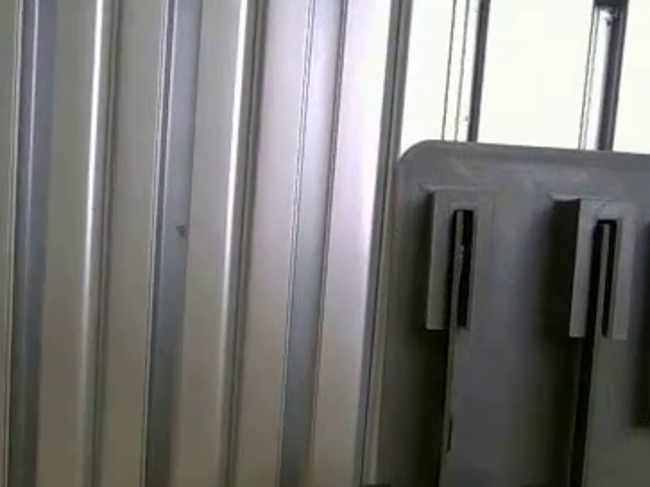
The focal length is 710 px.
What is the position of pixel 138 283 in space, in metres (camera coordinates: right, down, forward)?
(-0.054, 0.012, 0.211)

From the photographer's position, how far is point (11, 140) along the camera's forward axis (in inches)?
8.40

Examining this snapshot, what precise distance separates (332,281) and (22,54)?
4.29 inches

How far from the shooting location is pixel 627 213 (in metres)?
0.168

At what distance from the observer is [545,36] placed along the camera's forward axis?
0.660 ft

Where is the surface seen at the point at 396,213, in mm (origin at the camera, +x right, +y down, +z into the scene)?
(21, -8, 201)

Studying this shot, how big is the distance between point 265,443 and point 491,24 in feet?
0.453

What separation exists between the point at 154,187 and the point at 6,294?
5.3 centimetres

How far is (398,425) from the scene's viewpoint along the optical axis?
200mm

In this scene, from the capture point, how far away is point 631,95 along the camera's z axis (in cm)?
19.9

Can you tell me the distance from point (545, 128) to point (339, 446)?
0.111 m

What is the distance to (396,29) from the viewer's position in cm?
20.6

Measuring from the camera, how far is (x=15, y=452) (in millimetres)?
215

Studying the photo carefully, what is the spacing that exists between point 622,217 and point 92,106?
0.149 m

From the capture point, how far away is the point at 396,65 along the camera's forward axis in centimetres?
20.6

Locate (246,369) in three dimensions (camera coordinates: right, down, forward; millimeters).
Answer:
(-23, 37, 209)

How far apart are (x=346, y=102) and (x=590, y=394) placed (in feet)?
0.344

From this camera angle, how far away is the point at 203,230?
0.687 feet
